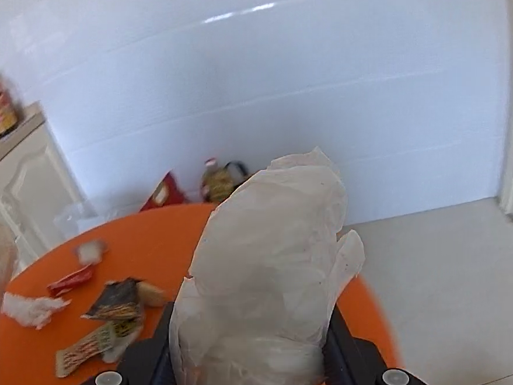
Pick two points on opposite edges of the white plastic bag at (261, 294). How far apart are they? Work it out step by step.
Real size ≈ 4.0 cm
Edges: (190, 270), (329, 318)
Apparent size = √((329 - 190)² + (318 - 270)²) = 147 px
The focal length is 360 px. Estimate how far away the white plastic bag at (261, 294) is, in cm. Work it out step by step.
Depth = focal length · real size / apparent size = 360 · 4.0 / 147 = 9.8 cm
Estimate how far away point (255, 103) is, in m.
1.176
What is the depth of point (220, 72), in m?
1.115
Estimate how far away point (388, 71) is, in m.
1.077
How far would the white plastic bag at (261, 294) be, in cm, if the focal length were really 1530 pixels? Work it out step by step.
Depth = focal length · real size / apparent size = 1530 · 4.0 / 147 = 41.6 cm
